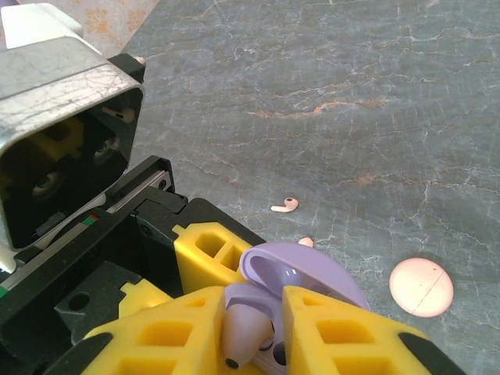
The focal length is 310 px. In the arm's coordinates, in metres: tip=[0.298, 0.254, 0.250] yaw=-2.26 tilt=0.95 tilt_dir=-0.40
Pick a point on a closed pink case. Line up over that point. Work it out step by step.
Closed pink case: pixel (422, 287)
Spot straight below the gripper: (255, 300)
Error right in the picture ≈ 0.071 m
Error up in the picture ≈ 0.024 m
Picture right, in the arm's axes = (cos(yaw), sin(yaw)) = (cos(-2.26), sin(-2.26)) = (-0.636, -0.772)
Picture up, in the arm's axes = (-sin(yaw), cos(yaw)) = (0.772, -0.636)
Move = error right × picture right + error up × picture up = 0.071 × (-0.636, -0.772) + 0.024 × (0.772, -0.636) = (-0.027, -0.070) m
New position = tip + move = (0.298, 0.254) + (-0.027, -0.070) = (0.271, 0.184) m
Distance to move = √((-0.027)² + (-0.070)²) = 0.075 m
Lined up before moving (within 0.02 m)? 0.075 ≥ 0.02, so no
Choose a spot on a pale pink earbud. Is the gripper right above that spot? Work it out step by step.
Pale pink earbud: pixel (286, 206)
Spot straight below the gripper: (255, 300)
Error right in the picture ≈ -0.049 m, after correcting for the viewing angle (in raw pixels, the point is right of the landing spot)
Error up in the picture ≈ 0.119 m
Picture right, in the arm's axes = (cos(yaw), sin(yaw)) = (cos(-2.26), sin(-2.26)) = (-0.636, -0.772)
Picture up, in the arm's axes = (-sin(yaw), cos(yaw)) = (0.772, -0.636)
Move = error right × picture right + error up × picture up = -0.049 × (-0.636, -0.772) + 0.119 × (0.772, -0.636) = (0.123, -0.038) m
New position = tip + move = (0.298, 0.254) + (0.123, -0.038) = (0.421, 0.216) m
Distance to move = √(0.123² + (-0.038)²) = 0.129 m
Lined up (within 0.02 m)? 0.129 ≥ 0.02, so no
